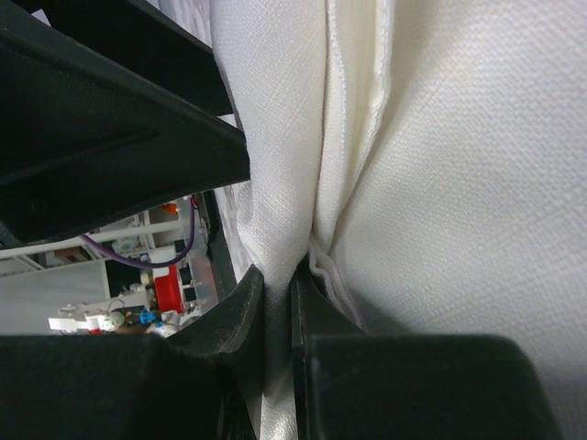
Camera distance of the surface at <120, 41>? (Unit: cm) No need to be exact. 14 centimeters
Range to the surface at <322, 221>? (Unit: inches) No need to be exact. 5 inches
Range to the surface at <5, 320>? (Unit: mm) 2483 millimeters
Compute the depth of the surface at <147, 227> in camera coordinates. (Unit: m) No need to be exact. 2.34 meters
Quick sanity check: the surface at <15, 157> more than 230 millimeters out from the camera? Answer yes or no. no
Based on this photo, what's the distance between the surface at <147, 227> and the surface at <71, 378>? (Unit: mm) 2498 millimeters
